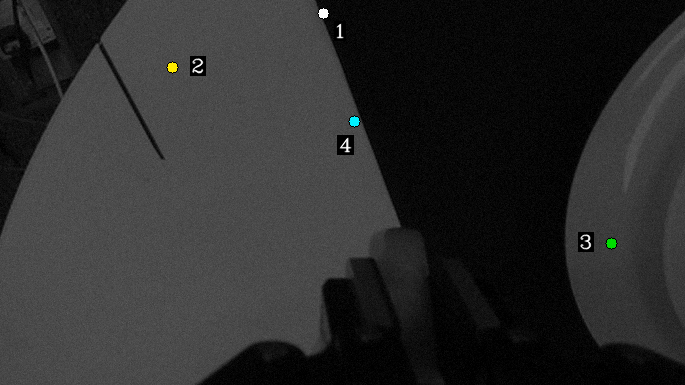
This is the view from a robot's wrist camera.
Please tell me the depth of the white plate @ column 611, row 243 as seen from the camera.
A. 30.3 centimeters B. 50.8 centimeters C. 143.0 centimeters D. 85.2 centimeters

A

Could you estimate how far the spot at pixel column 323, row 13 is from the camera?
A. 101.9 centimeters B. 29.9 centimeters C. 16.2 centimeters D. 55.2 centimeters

B

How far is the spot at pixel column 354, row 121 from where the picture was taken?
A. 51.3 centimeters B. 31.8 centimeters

B

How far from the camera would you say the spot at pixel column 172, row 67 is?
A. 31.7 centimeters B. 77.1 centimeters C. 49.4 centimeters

A

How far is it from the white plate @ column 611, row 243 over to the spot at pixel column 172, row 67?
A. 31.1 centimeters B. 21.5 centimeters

B

